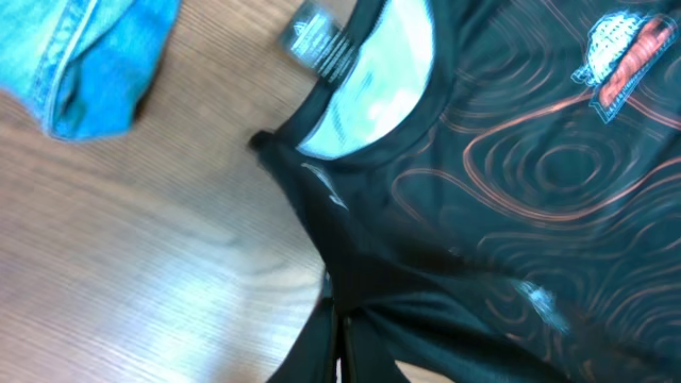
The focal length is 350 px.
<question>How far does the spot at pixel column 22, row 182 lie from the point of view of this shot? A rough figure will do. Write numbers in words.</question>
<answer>Two hundred twenty-four millimetres</answer>
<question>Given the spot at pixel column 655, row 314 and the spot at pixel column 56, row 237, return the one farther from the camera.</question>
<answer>The spot at pixel column 655, row 314</answer>
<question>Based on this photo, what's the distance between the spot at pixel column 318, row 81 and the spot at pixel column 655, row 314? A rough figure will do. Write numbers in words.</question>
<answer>Three hundred fifty-two millimetres</answer>
